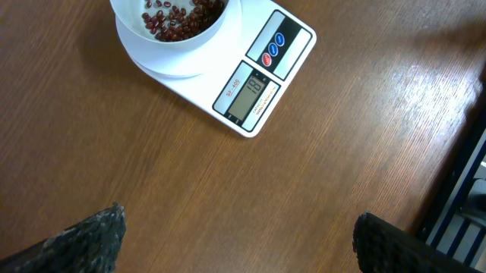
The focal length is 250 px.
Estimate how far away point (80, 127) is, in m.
0.312
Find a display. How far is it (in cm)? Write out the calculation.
Pixel: (252, 89)
Edges: (235, 116), (259, 80)
Size in pixels = √((259 − 235)² + (116 − 80)²) = 43 px
Physical size ≈ 5.1 cm
Distance = focal length × physical size / size in pixels = 250 × 5.1 / 43 = 29.7 cm
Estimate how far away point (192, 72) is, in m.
0.277
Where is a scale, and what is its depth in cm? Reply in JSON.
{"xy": [231, 75], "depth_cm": 28.8}
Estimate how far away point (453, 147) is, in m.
0.300
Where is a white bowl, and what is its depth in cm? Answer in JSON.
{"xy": [134, 10], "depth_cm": 26.3}
